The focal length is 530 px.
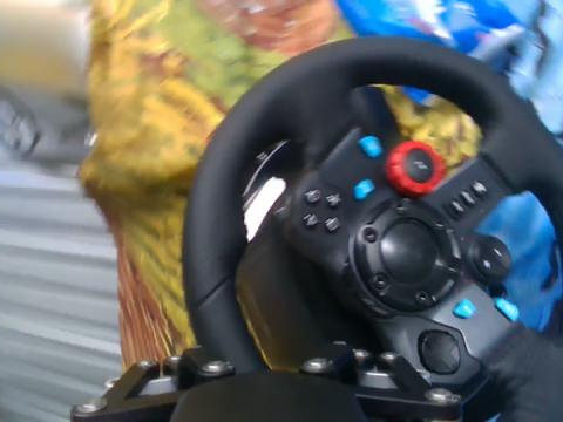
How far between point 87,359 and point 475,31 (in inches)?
24.07

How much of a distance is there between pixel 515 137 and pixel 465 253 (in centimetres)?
8.6

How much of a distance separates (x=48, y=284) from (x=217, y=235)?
545mm

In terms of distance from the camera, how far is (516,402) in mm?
318

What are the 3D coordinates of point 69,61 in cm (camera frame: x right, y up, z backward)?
(-23.3, 16.5, -58.2)

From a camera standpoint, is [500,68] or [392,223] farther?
[500,68]

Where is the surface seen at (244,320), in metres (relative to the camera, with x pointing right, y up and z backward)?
(-0.020, -0.061, -0.293)

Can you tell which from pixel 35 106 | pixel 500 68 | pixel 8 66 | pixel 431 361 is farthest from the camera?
pixel 35 106

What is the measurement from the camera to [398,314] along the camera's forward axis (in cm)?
32.6

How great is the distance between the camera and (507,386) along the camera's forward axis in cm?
32.3

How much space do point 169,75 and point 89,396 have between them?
43.8 centimetres

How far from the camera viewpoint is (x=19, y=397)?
800 millimetres

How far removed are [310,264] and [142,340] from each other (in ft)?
1.250

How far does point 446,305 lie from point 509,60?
228 millimetres

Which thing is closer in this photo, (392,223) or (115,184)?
(392,223)

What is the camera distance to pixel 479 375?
32.4cm

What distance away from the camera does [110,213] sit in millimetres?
642

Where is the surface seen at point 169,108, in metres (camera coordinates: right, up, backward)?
(-0.127, 0.116, -0.598)

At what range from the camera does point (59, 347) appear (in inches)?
29.26

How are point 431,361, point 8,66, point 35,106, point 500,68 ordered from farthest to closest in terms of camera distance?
point 35,106 > point 8,66 > point 500,68 > point 431,361

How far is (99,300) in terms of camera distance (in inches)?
27.55

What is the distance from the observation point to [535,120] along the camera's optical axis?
1.171ft

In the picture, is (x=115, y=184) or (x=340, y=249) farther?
(x=115, y=184)
